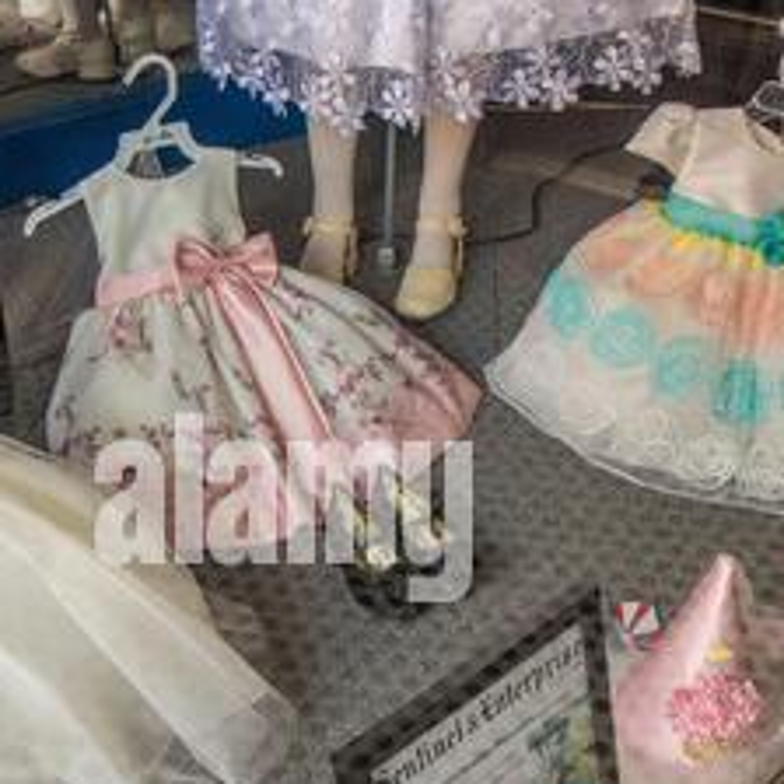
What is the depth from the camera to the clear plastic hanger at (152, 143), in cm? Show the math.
Edges: (22, 230), (283, 167)
Physical size across the line of sight ≈ 34.4 cm
Size in pixels = sqrt((283 - 22)^2 + (230 - 167)^2) = 268 px
Focal length ≈ 1190 px
Distance from the camera = focal length * physical size / size in pixels = 1190 * 34.4 / 268 = 152.7 cm
